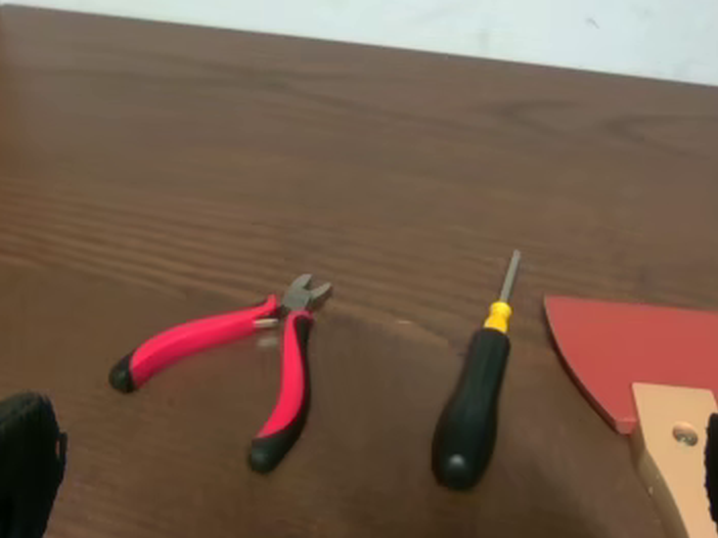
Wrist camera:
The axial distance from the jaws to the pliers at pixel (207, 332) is 180mm.
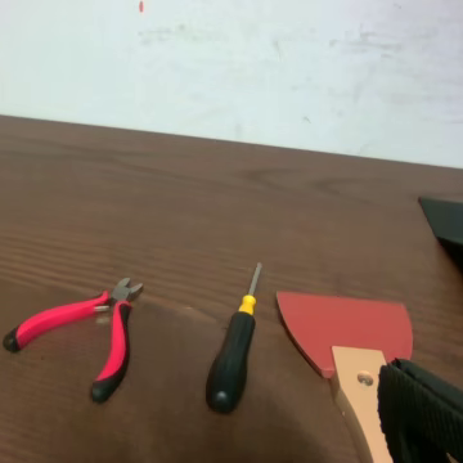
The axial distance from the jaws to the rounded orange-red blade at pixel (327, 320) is 176mm.
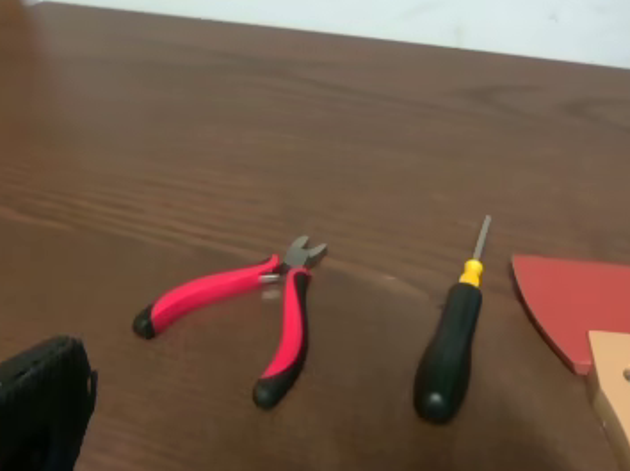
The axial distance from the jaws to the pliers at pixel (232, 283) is 182mm.
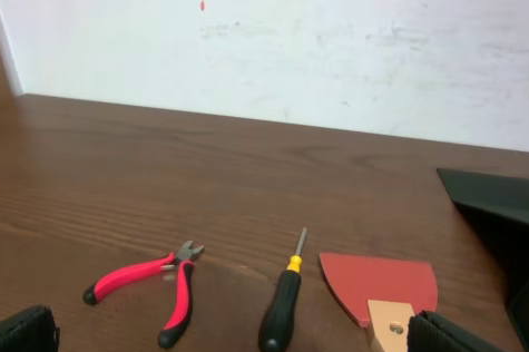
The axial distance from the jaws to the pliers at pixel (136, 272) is 180mm.
